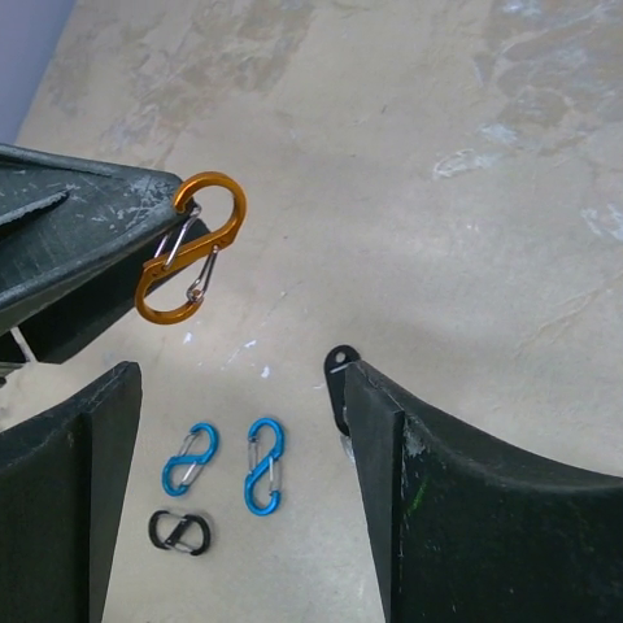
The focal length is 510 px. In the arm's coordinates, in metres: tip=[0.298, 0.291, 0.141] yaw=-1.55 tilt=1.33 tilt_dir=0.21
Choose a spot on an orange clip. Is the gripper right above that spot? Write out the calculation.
Orange clip: at (213, 243)
Spot straight below the gripper: (407, 427)
Error right in the picture ≈ 0.001 m
Error up in the picture ≈ 0.036 m
Picture right, in the arm's axes = (cos(yaw), sin(yaw)) = (cos(-1.55), sin(-1.55)) = (0.021, -1.000)
Picture up, in the arm's axes = (-sin(yaw), cos(yaw)) = (1.000, 0.021)
Move = error right × picture right + error up × picture up = 0.001 × (0.021, -1.000) + 0.036 × (1.000, 0.021) = (0.036, 0.000) m
New position = tip + move = (0.298, 0.291) + (0.036, 0.000) = (0.334, 0.291) m
Length of the move = √(0.036² + 0.000²) = 0.036 m
Lined up (within 0.02 m)? 0.036 ≥ 0.02, so no
